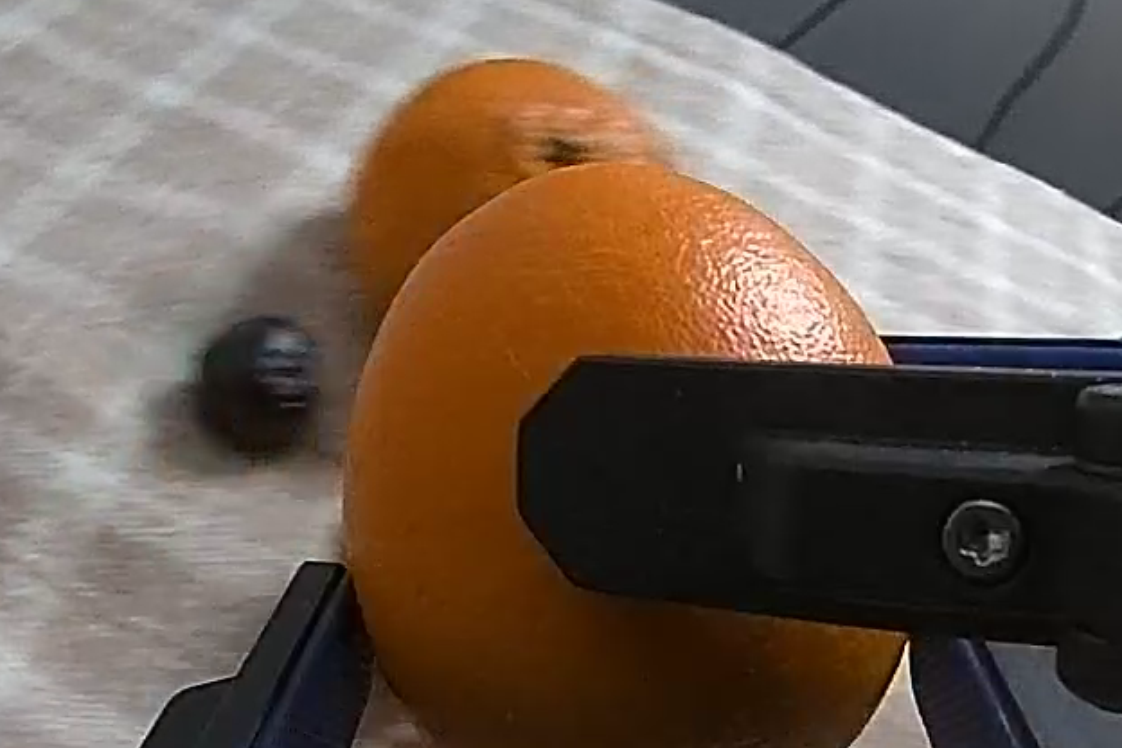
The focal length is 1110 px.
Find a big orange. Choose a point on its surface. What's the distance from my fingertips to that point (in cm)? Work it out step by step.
Where the fingertips would meet: pixel (640, 582), depth ~ 13.1 cm
Big orange: pixel (488, 126), depth ~ 21.7 cm
Ahead = object depth - fingertip depth = 21.7 - 13.1 = 8.6 cm
Right of the fingertips ~ -3.0 cm
Down from the fingertips ~ -6.8 cm
Straight-line distance = sqrt(ahead**2 + right**2 + down**2) = sqrt(8.6**2 + (-3.0)**2 + (-6.8)**2) = 11.4 cm
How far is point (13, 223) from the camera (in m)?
0.210
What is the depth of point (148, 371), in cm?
20.0
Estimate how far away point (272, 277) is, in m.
0.232
